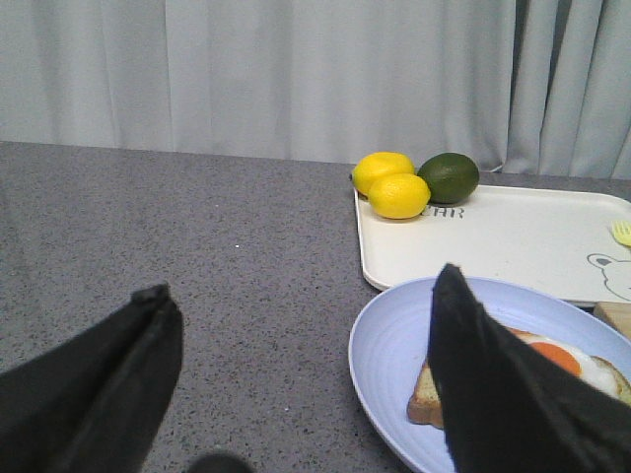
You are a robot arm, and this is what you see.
Operator: Let me know whether the point at x=285, y=293 is farther from the camera than 0.3 m. Write 1 for yes and 0 for no.
Robot: 1
Operator: Which is the more faraway one, the point at x=387, y=125 or the point at x=100, y=255?
Robot: The point at x=387, y=125.
Operator: How far back from the lens is the point at x=251, y=33?
Robot: 0.69 m.
Operator: Where along the depth axis is the point at x=514, y=400, counting from the camera?
Robot: 0.08 m.
Operator: Report the depth value at the point at x=523, y=154.
Robot: 0.77 m.
Operator: Tell me how far into the scene the point at x=441, y=101 sits, measured from the camera.
Robot: 0.74 m.
Operator: For the log: distance between the point at x=100, y=255 and the point at x=441, y=101?
Robot: 0.52 m.
Operator: Distance, the point at x=514, y=400 to the point at x=523, y=154?
Robot: 0.76 m.
